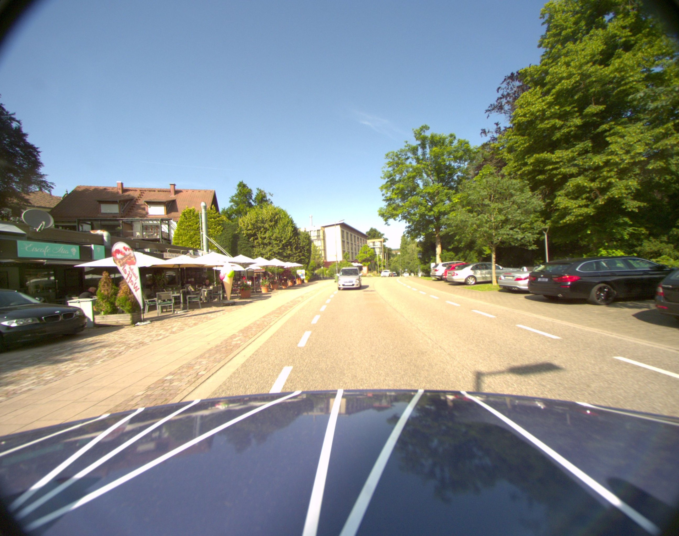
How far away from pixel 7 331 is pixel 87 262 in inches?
301

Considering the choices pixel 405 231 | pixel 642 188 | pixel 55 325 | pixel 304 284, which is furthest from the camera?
pixel 405 231

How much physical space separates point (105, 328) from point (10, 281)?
766 cm

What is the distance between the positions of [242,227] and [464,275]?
25.5 meters

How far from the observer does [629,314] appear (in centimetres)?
665

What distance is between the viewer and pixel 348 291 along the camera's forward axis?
1679 cm

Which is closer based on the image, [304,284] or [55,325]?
[55,325]

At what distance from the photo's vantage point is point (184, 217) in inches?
1104

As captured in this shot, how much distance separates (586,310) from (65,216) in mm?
49387

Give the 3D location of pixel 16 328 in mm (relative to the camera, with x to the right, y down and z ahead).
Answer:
(-7171, 1286, 5269)

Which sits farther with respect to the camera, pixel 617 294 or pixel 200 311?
pixel 200 311

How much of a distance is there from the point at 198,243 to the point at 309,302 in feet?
72.4

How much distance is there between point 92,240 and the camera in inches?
566

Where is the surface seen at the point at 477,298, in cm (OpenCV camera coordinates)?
(636, 131, 1112)

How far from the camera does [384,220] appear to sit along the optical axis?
31545mm

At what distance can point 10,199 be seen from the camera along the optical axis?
25903 mm

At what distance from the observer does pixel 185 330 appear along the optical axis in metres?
7.16

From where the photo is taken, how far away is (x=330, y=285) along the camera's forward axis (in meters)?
23.5

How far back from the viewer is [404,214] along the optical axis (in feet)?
97.5

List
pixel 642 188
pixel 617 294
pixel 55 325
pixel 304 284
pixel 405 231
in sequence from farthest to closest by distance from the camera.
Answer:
1. pixel 405 231
2. pixel 304 284
3. pixel 642 188
4. pixel 617 294
5. pixel 55 325

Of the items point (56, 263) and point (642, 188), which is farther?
point (642, 188)

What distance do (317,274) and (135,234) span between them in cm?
2578

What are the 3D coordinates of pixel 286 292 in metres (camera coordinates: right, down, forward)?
(-4.11, 1.64, 18.18)
